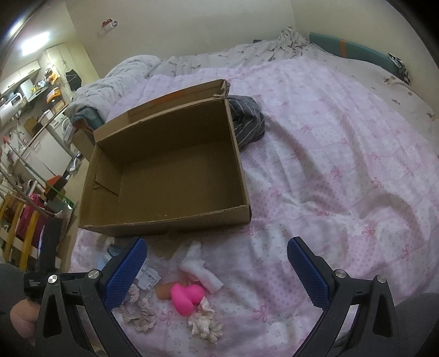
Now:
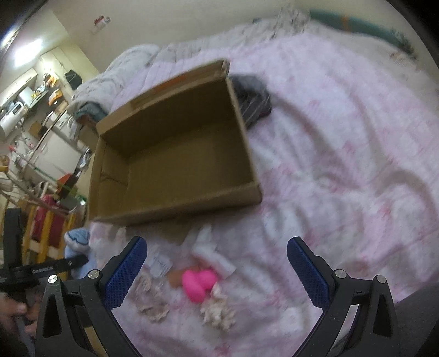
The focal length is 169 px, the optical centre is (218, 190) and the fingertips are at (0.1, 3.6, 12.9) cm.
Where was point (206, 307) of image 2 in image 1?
[194, 320]
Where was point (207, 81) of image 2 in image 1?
[205, 100]
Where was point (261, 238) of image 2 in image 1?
[249, 257]
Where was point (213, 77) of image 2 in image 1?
[211, 97]
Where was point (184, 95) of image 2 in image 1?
[181, 112]
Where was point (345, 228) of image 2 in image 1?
[329, 248]
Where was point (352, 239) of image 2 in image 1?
[336, 258]
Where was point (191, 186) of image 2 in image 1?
[182, 203]
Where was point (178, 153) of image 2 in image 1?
[171, 169]
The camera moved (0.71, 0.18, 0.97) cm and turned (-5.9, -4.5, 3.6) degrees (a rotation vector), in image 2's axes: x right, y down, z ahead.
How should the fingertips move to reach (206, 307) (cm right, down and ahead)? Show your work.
Match in image 1: (194, 320)
Lens distortion: too large to triangulate
Depth ≈ 15.8 cm
Right of the camera ≈ -1.3 cm
Down from the camera ≈ 13.3 cm
From the fingertips = (right, down, depth) - fingertips = (-1.3, 13.3, 15.8) - (0.1, 3.6, 12.9) = (-1.4, 9.7, 2.9) cm
Is that point where the fingertips would close? no
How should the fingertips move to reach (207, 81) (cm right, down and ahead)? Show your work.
Match in image 1: (205, 100)
Lens distortion: too large to triangulate
Depth ≈ 21.9 cm
Right of the camera ≈ -1.7 cm
Down from the camera ≈ -16.6 cm
From the fingertips = (right, down, depth) - fingertips = (-1.7, -16.6, 21.9) - (0.1, 3.6, 12.9) = (-1.8, -20.2, 9.0) cm
Is that point where the fingertips would close? no
